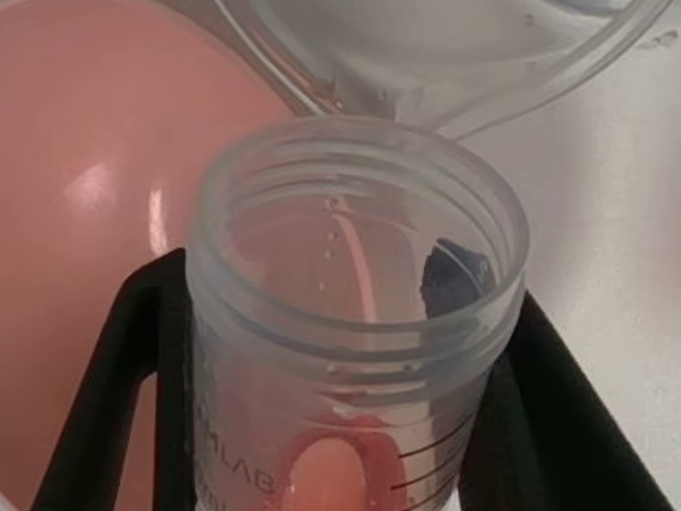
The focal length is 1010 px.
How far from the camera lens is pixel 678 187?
24.0 centimetres

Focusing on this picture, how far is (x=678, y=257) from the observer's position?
24.4 cm

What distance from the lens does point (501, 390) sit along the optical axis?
104mm

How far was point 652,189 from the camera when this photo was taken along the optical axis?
9.55 inches

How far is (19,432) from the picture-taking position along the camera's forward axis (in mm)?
278

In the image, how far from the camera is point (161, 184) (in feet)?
0.940

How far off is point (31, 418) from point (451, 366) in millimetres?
211

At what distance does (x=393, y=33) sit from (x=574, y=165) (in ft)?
0.184

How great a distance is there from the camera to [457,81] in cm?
25.8

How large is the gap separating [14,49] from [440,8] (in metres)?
0.103

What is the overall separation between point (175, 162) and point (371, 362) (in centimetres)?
19.5

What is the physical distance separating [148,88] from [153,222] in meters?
0.044

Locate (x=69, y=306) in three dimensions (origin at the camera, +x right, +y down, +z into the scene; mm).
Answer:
(-82, 15, 296)

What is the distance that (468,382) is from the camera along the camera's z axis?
0.335ft

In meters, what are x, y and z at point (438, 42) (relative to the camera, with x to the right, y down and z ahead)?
(0.023, -0.052, 0.257)

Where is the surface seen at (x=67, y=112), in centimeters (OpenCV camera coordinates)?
(-7.4, -3.8, 26.7)

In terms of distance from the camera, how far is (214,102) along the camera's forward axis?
0.268 m
